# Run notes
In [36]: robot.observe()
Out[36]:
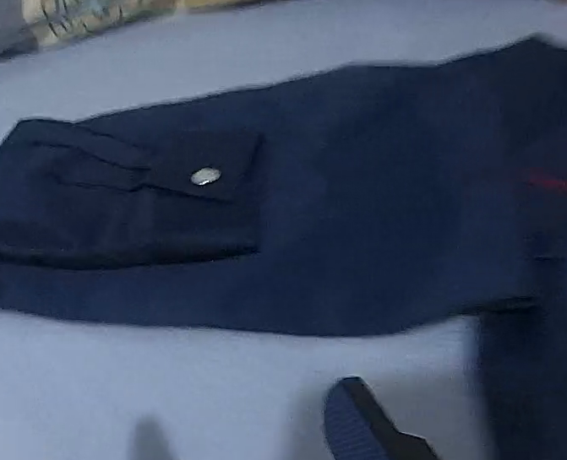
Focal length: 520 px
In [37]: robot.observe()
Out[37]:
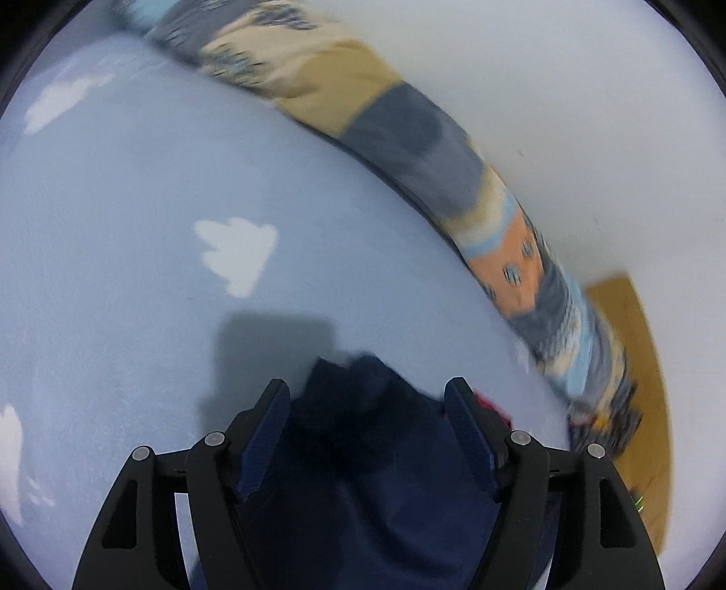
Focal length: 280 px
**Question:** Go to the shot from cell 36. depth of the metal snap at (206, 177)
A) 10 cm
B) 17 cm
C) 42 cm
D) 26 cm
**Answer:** D) 26 cm

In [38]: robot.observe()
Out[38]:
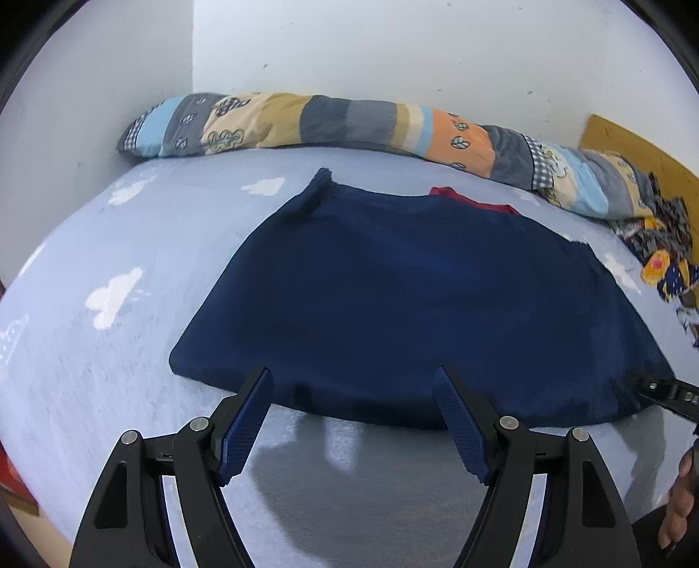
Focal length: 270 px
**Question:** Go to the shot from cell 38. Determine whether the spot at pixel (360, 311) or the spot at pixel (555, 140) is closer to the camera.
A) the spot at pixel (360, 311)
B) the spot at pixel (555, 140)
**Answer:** A) the spot at pixel (360, 311)

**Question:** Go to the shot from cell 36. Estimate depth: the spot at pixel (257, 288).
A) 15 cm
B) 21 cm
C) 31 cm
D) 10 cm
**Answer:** B) 21 cm

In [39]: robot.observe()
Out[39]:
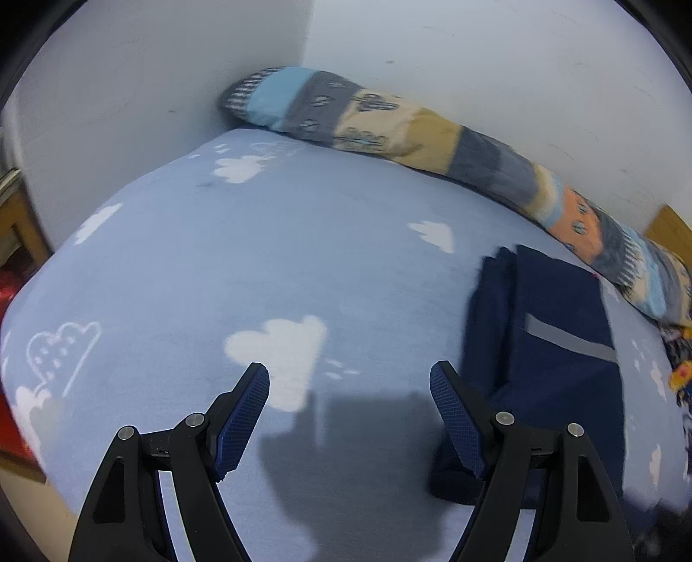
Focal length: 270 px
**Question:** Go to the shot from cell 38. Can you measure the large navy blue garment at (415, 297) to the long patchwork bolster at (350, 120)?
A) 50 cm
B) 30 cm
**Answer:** A) 50 cm

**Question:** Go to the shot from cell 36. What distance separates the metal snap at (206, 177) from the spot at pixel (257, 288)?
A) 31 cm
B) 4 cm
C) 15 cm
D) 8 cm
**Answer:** D) 8 cm

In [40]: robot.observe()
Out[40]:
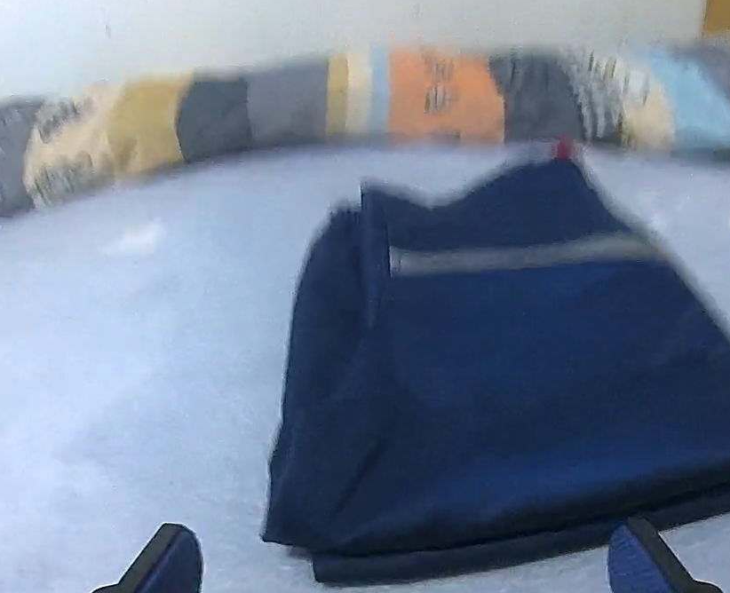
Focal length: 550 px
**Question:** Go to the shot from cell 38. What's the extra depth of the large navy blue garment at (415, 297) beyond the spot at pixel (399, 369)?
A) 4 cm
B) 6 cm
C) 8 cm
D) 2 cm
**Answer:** B) 6 cm

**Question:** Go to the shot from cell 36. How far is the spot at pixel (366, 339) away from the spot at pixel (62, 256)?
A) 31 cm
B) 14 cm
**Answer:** B) 14 cm

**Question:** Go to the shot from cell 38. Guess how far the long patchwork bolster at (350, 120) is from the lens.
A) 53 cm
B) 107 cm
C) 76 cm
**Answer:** A) 53 cm

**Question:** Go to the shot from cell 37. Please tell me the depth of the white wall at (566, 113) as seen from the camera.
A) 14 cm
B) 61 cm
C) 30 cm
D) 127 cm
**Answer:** B) 61 cm

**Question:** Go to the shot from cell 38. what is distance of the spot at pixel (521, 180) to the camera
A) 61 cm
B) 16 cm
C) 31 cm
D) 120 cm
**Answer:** A) 61 cm

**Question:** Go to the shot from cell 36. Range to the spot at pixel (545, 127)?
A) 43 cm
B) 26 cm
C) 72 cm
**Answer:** B) 26 cm

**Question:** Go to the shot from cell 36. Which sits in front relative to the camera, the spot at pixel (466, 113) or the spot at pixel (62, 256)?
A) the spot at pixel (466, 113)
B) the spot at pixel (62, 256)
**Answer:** B) the spot at pixel (62, 256)

